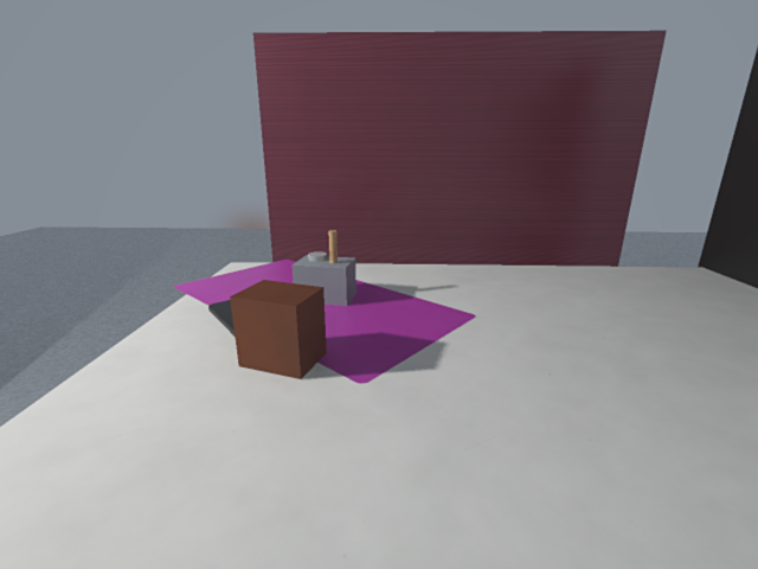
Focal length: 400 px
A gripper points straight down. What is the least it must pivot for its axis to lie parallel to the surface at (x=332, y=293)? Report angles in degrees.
0°
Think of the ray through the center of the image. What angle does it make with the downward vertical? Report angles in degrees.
71°
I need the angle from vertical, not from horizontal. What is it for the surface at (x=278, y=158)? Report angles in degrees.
0°
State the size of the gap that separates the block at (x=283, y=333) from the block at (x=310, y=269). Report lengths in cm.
13.3 centimetres
